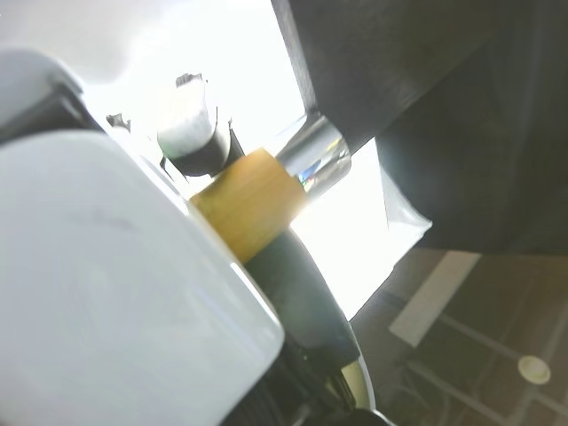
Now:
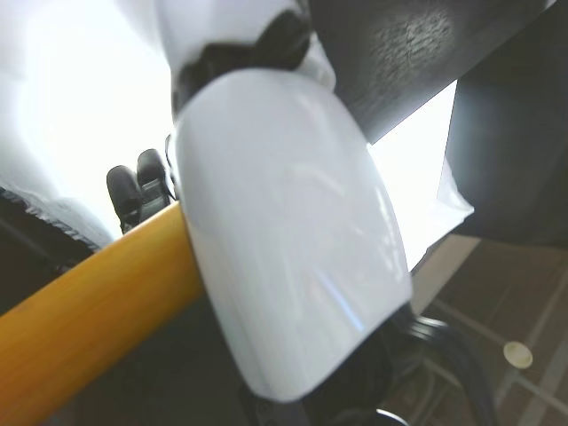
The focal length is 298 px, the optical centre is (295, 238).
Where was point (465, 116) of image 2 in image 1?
[398, 136]
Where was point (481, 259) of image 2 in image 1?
[485, 270]
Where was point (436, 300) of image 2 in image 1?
[440, 316]
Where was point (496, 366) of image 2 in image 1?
[511, 384]
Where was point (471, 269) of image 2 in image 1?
[475, 281]
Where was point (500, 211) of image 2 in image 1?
[466, 223]
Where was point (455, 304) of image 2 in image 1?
[461, 319]
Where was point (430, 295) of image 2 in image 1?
[434, 310]
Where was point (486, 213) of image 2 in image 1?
[451, 226]
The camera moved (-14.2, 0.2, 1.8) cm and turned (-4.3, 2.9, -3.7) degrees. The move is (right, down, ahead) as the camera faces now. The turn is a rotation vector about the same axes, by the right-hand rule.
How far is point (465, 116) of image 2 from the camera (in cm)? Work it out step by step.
Same point in image 1: (398, 136)
Lens distortion: too large to triangulate
Depth by eye ≈ 56.8 cm
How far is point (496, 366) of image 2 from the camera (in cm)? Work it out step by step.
Same point in image 1: (511, 384)
Lens distortion: too large to triangulate
Depth by eye ≈ 202.5 cm
